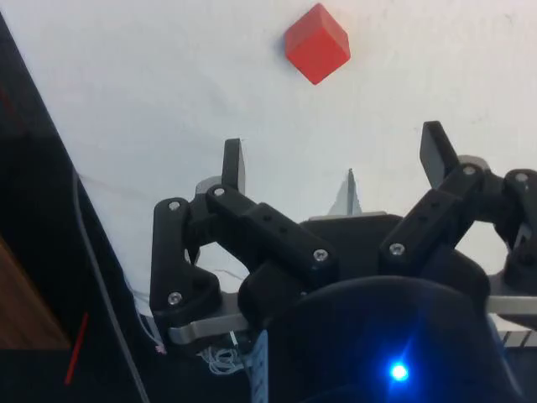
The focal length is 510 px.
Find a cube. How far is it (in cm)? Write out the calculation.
Location: (315, 43)
Opposite edges: (296, 22), (336, 69)
Size in pixels = √((336 − 296)² + (69 − 22)²) = 62 px
True size ≈ 6.8 cm
Depth = focal length × true size / size in pixels = 510 × 6.8 / 62 = 55.9 cm
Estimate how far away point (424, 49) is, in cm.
56.7
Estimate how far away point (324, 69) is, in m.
0.531
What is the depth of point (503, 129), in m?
0.643
